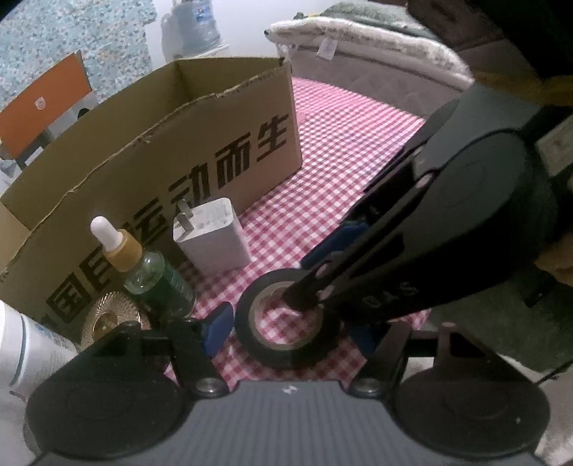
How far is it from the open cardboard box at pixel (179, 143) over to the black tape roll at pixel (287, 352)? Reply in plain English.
Straight line: 0.145 meters.

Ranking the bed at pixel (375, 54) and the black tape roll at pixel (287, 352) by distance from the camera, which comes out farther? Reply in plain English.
The bed, by depth.

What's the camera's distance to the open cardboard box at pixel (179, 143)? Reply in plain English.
It's roughly 0.153 meters from the lens.

